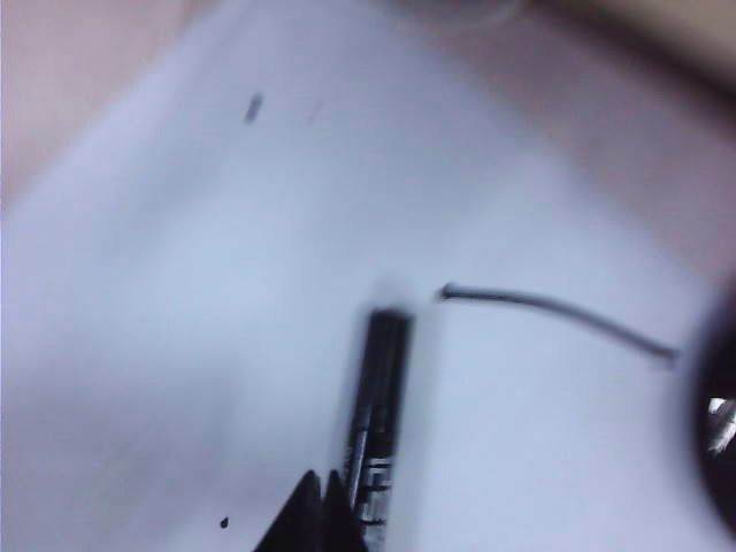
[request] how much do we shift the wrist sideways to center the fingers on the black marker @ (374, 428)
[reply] 0.8cm right
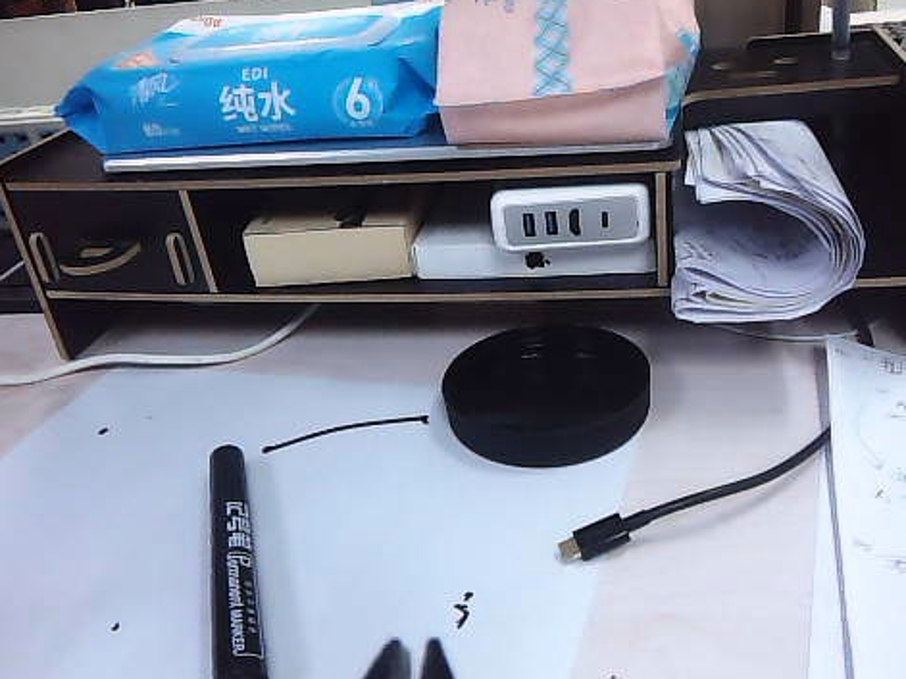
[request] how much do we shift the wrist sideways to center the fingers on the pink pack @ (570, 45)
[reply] 3.3cm right
